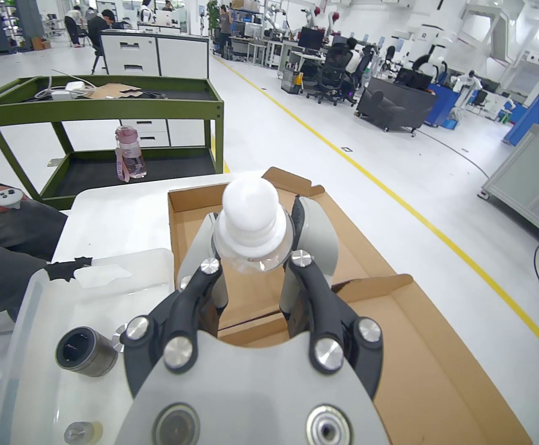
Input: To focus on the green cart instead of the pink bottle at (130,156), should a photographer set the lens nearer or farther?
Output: nearer
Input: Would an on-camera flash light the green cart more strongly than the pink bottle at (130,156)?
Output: yes
